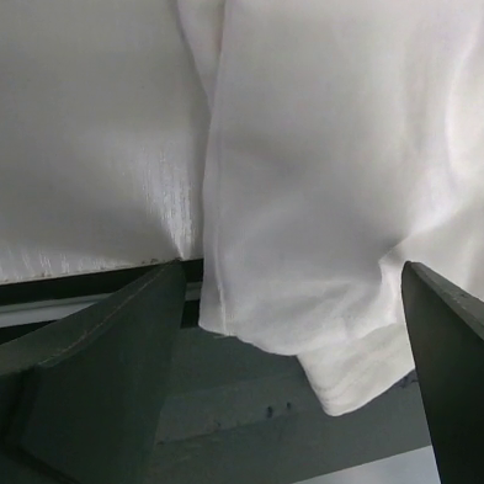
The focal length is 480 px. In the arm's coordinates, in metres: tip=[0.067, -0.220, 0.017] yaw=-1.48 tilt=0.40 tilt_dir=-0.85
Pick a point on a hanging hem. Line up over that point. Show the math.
Hanging hem: pixel (367, 345)
Going straight down, the gripper lands at: (286, 277)
Gap right in the picture: about 0.032 m
Gap up in the picture: about -0.045 m
Picture right, in the arm's axes = (cos(yaw), sin(yaw)) = (cos(-1.48), sin(-1.48)) = (0.091, -0.996)
Picture up, in the arm's axes = (-sin(yaw), cos(yaw)) = (0.996, 0.091)
Move = gap right * picture right + gap up * picture up = 0.032 * (0.091, -0.996) + (-0.045) * (0.996, 0.091) = (-0.042, -0.036) m
New position = tip + move = (0.067, -0.220) + (-0.042, -0.036) = (0.025, -0.256) m
Distance to move = sqrt((-0.042)^2 + (-0.036)^2) = 0.055 m
Lined up before moving (within 0.02 m)? 0.055 >= 0.02, so no
